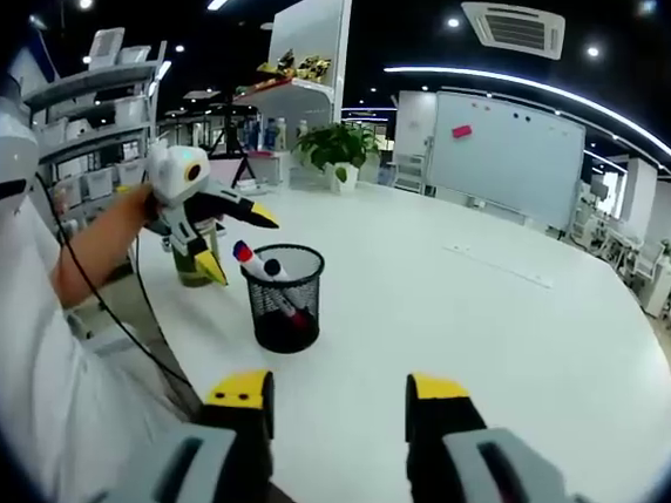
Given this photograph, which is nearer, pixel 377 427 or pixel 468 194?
pixel 377 427

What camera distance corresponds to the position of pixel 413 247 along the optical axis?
1.819 feet

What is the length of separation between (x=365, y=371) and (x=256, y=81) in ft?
4.451

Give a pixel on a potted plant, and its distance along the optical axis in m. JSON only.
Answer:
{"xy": [332, 151], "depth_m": 0.966}

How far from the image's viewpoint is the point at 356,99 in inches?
194.69

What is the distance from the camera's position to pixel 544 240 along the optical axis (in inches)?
28.11

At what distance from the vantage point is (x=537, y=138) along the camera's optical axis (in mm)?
849

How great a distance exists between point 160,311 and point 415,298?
397 millimetres

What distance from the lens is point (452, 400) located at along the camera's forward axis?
2.81 inches

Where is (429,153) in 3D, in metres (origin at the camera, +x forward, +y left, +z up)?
(1.297, -0.551, 0.584)

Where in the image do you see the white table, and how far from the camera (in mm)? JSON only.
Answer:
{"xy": [494, 315], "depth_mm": 326}

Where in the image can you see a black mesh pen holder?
(285, 298)

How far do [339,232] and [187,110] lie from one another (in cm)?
589.8

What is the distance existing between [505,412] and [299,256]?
300 mm

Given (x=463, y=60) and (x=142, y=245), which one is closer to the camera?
(x=142, y=245)

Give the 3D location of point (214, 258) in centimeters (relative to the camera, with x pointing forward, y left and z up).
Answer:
(26.7, 14.3, -0.8)

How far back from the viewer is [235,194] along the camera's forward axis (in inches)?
13.22

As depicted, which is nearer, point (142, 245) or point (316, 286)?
point (316, 286)

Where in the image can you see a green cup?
[195,271]

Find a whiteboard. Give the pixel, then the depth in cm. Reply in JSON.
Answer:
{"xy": [506, 151], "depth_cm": 100.0}

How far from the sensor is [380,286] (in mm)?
398

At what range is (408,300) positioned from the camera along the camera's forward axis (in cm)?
36.5
